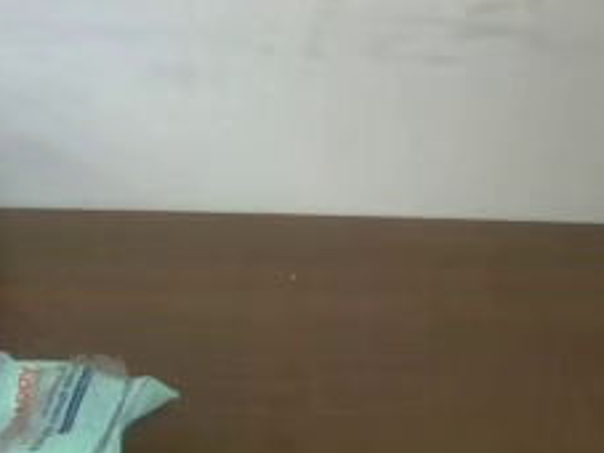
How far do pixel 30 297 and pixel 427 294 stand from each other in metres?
0.237

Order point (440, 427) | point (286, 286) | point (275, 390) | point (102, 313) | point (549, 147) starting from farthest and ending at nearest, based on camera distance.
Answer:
point (549, 147) > point (286, 286) > point (102, 313) > point (275, 390) > point (440, 427)

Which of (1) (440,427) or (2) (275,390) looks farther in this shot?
(2) (275,390)

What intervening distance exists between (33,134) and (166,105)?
9.8 centimetres

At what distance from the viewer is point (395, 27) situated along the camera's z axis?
22.84 inches

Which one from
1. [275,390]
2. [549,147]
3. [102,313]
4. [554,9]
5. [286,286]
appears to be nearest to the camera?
[275,390]

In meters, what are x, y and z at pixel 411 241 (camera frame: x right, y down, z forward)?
(0.076, 0.011, 0.598)

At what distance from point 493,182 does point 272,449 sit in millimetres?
311

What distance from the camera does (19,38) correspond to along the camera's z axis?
1.940ft

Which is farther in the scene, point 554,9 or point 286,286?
point 554,9

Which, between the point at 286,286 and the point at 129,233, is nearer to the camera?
the point at 286,286

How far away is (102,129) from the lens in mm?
616

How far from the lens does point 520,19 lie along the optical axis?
22.63 inches

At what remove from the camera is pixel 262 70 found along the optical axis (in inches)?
23.43

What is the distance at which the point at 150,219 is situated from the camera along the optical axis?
2.045ft

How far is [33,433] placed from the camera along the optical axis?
0.329 metres

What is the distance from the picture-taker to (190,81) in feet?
1.966

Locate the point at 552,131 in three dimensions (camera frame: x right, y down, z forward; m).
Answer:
(0.175, -0.065, 0.606)

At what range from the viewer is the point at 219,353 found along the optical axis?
460 millimetres

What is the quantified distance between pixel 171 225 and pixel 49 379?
0.260 meters

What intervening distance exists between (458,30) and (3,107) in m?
0.313

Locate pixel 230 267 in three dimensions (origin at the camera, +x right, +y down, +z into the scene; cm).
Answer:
(-4.5, 2.7, 55.3)

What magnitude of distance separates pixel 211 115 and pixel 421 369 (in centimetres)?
25.3
